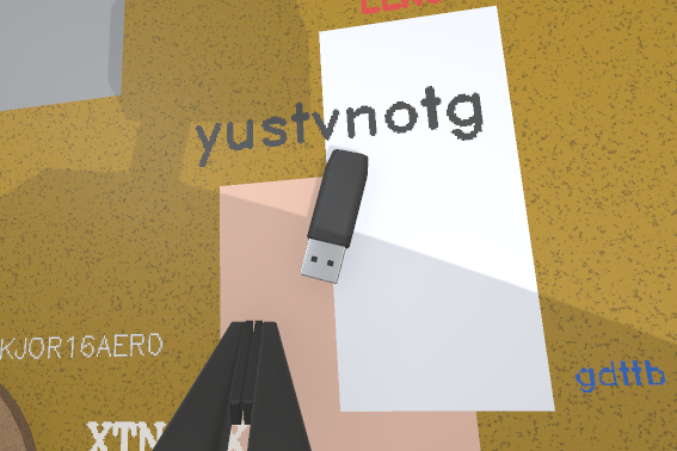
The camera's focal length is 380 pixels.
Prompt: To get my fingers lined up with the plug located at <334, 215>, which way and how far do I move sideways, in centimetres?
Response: 2.6 centimetres to the right

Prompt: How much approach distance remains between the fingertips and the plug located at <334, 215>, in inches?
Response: 0.4 inches

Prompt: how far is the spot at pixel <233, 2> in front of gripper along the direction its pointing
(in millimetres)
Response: 67 millimetres

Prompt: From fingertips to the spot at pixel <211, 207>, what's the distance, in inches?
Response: 1.8 inches

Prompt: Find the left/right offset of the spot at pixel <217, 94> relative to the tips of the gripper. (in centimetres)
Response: 1.5 centimetres to the left

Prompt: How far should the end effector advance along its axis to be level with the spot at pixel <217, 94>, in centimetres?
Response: 4.8 centimetres

